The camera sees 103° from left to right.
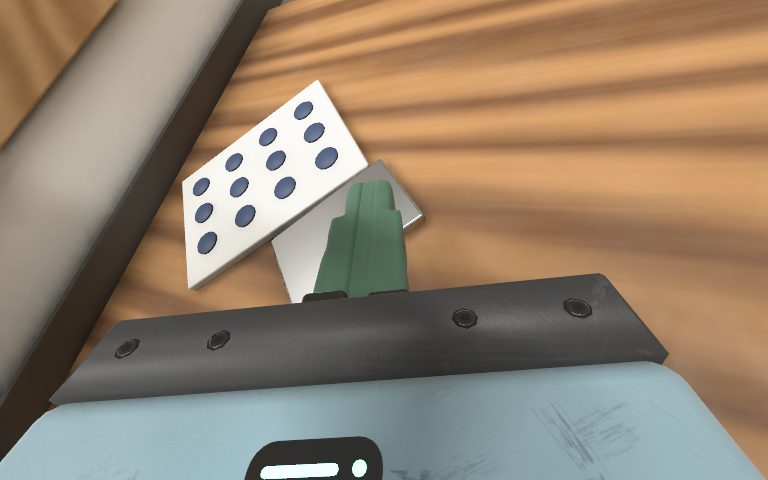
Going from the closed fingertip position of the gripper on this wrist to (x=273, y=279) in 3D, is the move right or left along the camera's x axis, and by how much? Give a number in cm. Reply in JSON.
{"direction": "left", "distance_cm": 7.3}

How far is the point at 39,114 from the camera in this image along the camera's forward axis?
0.250 m

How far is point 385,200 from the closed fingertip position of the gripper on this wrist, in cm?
2.4

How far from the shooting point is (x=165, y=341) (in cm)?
6.6

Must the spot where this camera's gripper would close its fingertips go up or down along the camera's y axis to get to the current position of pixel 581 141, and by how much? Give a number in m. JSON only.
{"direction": "up", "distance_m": 0.034}

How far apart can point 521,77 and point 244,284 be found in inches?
9.43

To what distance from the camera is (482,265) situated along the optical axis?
6.42 inches

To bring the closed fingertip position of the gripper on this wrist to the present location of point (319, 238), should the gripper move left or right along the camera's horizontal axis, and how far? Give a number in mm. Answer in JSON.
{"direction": "left", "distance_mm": 38}

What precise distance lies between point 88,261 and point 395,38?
1.109ft

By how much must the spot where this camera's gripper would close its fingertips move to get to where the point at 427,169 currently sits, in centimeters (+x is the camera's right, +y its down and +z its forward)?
(3.4, -2.7, 5.2)

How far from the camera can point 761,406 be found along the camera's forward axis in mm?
106

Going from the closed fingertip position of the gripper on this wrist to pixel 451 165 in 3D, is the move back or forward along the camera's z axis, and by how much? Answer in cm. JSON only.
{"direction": "forward", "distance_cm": 4.5}

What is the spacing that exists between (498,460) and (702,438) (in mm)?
25

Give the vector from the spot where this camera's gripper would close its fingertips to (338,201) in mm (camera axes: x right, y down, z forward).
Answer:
(-26, -7, 61)

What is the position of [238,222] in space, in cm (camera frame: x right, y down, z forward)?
(-11.4, -1.4, 24.2)

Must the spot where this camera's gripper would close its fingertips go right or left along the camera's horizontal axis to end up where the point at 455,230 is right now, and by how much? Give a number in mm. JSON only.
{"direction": "right", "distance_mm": 47}

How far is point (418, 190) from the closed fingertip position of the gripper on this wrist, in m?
0.057

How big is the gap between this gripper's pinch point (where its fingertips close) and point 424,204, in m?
0.052

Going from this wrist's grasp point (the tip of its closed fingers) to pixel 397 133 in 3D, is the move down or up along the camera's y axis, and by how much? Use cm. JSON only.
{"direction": "up", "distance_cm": 5.9}

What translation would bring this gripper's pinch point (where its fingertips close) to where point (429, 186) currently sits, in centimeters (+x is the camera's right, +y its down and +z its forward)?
(3.5, -1.4, 4.6)
